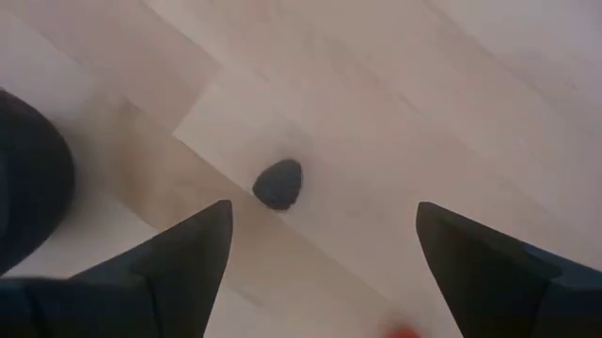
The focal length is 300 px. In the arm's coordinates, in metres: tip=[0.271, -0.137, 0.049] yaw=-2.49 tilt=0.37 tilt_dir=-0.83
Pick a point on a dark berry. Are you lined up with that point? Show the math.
Dark berry: at (278, 183)
Where the gripper would land: (322, 203)
Gap right in the picture ~ -0.023 m
Gap up in the picture ~ 0.011 m
Picture right, in the arm's axes = (cos(yaw), sin(yaw)) = (cos(-2.49), sin(-2.49)) = (-0.795, -0.606)
Picture up, in the arm's axes = (-sin(yaw), cos(yaw)) = (0.606, -0.795)
Move = gap right * picture right + gap up * picture up = -0.023 * (-0.795, -0.606) + 0.011 * (0.606, -0.795) = (0.025, 0.005) m
Goal = tip + move = (0.271, -0.137) + (0.025, 0.005) = (0.296, -0.132) m
Distance to move = sqrt(0.025**2 + 0.005**2) = 0.025 m
Lined up (within 0.02 m)? 0.025 >= 0.02, so no
